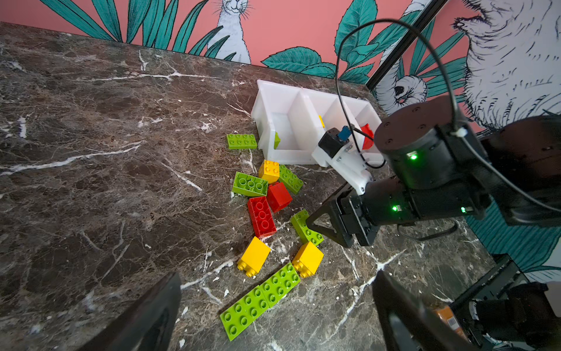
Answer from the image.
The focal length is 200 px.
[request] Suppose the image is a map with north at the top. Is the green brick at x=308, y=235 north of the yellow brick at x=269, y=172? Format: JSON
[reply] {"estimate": "no"}
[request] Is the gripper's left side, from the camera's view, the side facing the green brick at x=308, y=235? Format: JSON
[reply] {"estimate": "no"}
